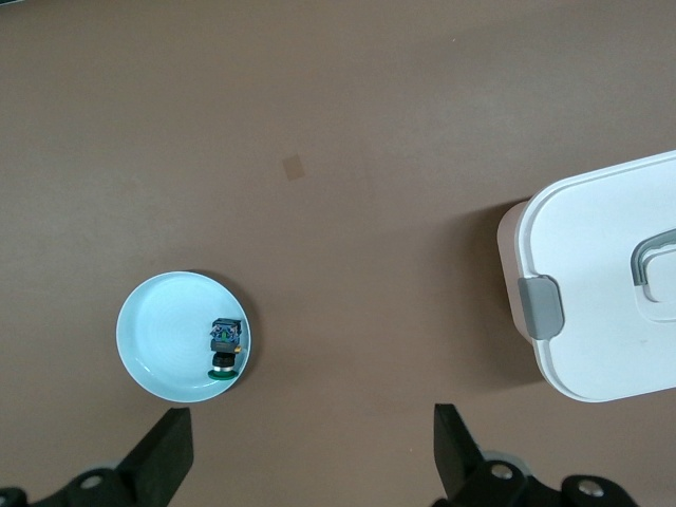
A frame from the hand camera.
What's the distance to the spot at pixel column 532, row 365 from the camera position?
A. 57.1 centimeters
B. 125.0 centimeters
A
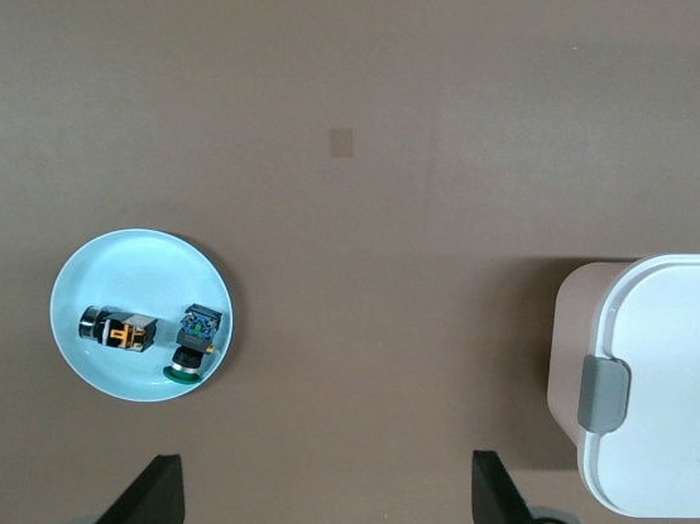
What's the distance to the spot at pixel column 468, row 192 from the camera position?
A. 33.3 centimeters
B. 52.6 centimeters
B
